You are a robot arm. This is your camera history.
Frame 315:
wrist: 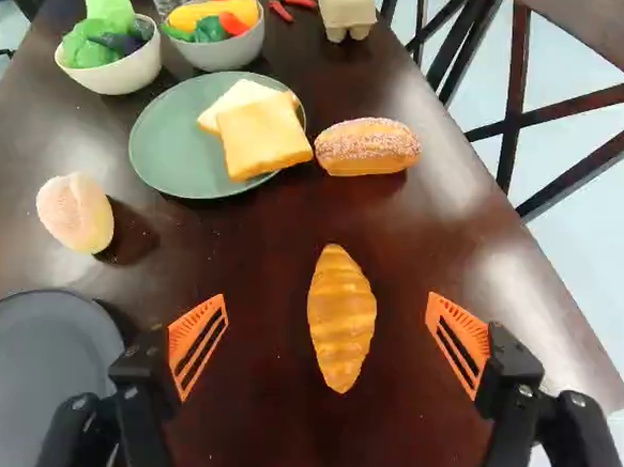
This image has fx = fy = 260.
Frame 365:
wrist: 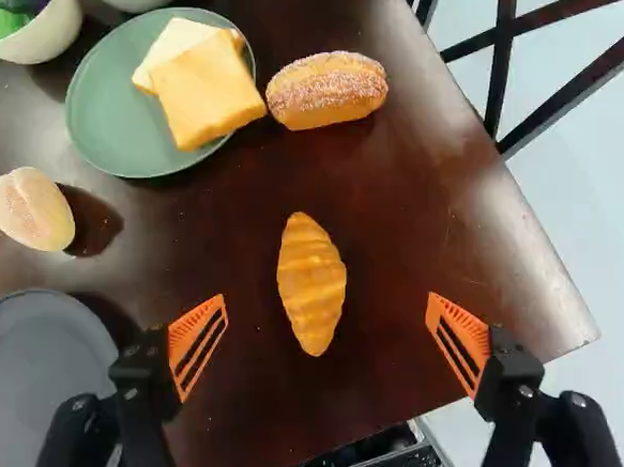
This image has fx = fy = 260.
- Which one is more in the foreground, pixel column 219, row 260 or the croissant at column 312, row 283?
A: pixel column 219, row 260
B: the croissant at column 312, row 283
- B: the croissant at column 312, row 283
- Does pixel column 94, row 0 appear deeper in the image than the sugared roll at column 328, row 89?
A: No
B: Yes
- B: Yes
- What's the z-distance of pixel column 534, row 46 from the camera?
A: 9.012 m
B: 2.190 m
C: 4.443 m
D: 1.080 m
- D: 1.080 m
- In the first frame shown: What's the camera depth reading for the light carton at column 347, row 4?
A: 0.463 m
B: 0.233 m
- A: 0.463 m
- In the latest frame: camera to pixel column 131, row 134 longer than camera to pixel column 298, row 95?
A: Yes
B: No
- A: Yes
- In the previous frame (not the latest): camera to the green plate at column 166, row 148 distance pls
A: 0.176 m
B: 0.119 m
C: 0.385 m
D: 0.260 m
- C: 0.385 m
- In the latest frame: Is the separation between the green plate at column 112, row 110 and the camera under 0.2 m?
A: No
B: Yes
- A: No
